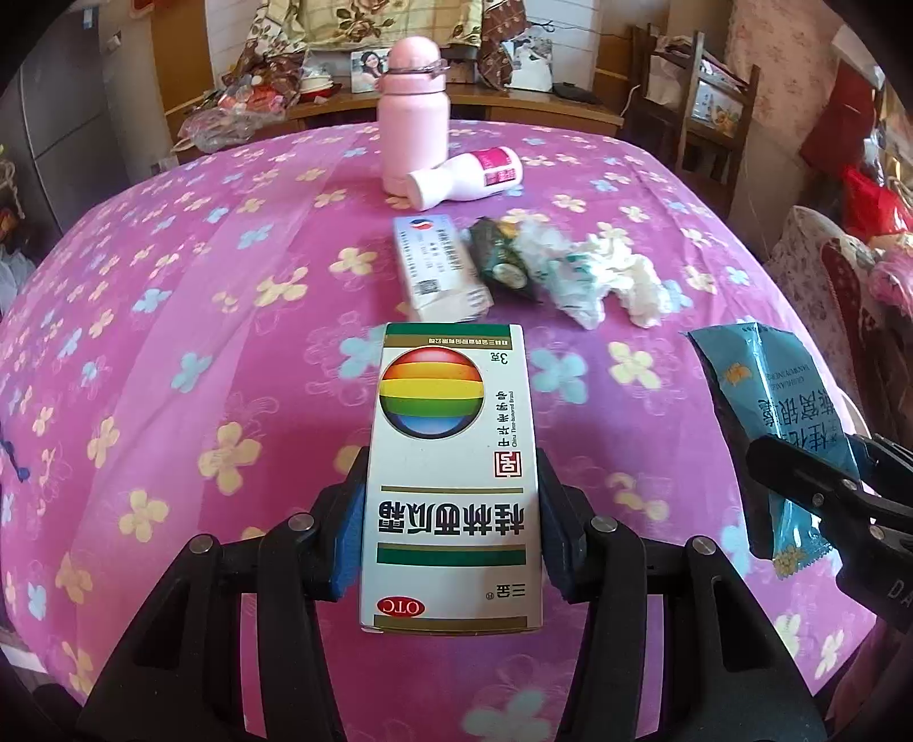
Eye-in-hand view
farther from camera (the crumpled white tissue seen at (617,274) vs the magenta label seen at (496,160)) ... the magenta label
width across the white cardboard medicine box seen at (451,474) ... 4.9 cm
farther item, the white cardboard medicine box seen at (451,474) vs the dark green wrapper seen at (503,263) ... the dark green wrapper
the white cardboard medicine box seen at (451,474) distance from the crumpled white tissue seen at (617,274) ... 19.5 cm
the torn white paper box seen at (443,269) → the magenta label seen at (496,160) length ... 16.0 cm
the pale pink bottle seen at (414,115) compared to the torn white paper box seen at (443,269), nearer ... the torn white paper box
